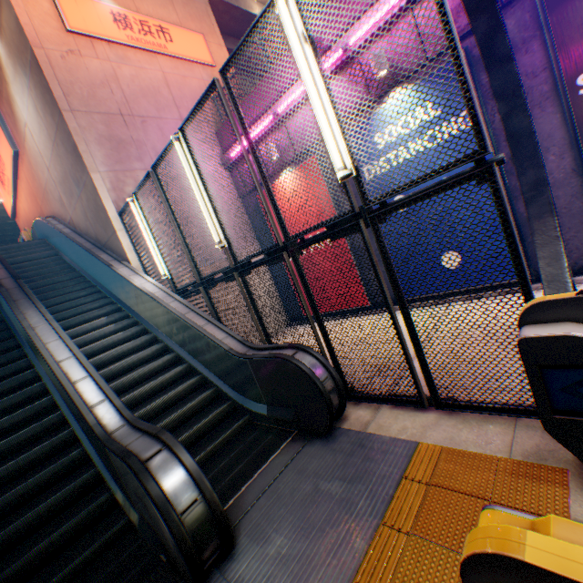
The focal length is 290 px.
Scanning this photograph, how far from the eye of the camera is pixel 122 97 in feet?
26.1

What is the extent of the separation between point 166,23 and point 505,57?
10.3 metres

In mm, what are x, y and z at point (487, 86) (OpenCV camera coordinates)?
(3504, -3667, 5203)

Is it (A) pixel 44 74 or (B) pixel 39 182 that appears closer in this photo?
(A) pixel 44 74

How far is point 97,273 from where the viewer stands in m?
7.80

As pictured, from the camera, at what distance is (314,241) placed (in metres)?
3.75

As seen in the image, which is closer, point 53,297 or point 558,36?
point 558,36

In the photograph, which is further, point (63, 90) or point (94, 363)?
point (63, 90)

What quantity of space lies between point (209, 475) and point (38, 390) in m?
3.48

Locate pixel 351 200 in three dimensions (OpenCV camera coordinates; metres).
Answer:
(0.66, -1.00, 3.20)

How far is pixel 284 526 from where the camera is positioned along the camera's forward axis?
2.76m

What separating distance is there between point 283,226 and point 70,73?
768 cm

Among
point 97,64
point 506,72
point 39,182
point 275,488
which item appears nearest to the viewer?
point 275,488

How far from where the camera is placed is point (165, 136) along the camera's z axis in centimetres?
863

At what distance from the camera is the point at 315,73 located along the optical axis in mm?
2951

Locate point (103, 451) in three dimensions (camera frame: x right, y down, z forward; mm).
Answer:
(-2162, 1837, 3350)

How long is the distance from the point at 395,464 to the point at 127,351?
5.40 m

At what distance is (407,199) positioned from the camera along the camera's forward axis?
9.27 ft

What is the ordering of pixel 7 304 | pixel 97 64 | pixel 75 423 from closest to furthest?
pixel 75 423 < pixel 7 304 < pixel 97 64

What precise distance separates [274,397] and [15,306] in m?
4.82

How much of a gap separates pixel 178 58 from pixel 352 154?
32.1 ft

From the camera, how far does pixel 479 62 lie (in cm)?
516

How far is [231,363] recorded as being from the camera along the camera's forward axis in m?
4.75
